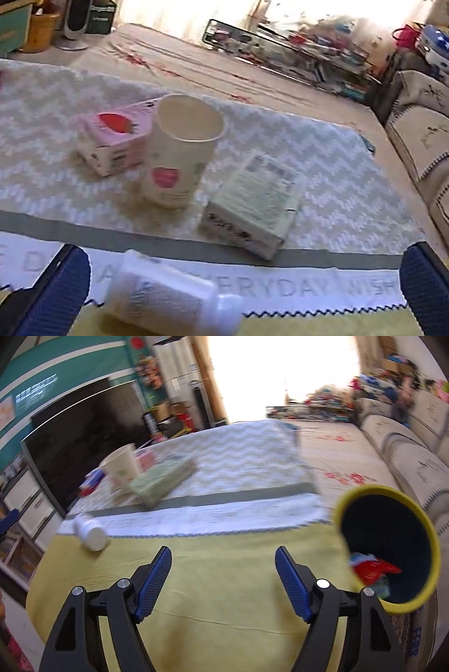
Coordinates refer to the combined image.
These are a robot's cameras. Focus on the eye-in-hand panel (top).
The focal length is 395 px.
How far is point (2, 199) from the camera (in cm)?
28.3
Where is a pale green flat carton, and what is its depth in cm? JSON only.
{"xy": [254, 208], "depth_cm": 34.7}
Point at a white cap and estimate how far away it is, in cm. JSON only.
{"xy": [225, 322], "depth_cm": 22.7}
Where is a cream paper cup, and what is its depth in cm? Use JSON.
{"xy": [180, 157], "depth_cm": 31.7}
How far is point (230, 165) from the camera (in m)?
0.447
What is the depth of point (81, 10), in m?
2.263
